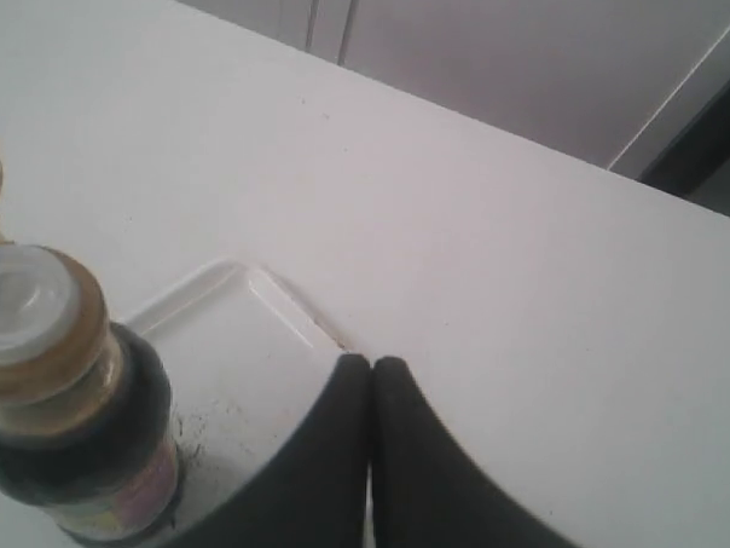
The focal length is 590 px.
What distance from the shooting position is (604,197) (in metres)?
0.57

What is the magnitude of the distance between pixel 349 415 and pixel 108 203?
1.336 ft

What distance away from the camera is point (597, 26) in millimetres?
903

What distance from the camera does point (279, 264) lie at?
0.45 meters

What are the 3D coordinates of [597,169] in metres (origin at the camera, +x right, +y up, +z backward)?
(0.230, 0.103, -0.584)

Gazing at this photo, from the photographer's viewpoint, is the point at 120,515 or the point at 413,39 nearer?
the point at 120,515

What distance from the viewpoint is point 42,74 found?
19.67 inches

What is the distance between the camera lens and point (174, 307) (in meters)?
0.41

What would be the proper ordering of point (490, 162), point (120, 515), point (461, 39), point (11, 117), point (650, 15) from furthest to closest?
point (461, 39), point (650, 15), point (490, 162), point (11, 117), point (120, 515)

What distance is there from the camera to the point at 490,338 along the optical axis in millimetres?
455

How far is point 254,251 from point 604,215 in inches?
12.80

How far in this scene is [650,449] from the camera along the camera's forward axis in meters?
0.43

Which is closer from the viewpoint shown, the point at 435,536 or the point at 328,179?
the point at 435,536

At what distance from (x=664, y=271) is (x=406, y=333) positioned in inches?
10.02

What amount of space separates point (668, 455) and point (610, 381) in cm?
6.2

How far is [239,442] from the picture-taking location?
0.38 meters

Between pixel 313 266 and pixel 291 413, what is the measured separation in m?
0.12

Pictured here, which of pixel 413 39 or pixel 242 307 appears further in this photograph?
pixel 413 39

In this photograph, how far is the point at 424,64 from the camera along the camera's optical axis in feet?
3.45

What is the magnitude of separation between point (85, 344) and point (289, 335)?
0.26m

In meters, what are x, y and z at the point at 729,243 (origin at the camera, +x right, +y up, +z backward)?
(0.346, 0.029, -0.567)

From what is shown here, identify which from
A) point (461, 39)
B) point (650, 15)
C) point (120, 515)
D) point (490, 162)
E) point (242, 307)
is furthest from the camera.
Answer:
point (461, 39)

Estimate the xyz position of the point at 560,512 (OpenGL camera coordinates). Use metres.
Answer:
(0.127, -0.154, -0.397)
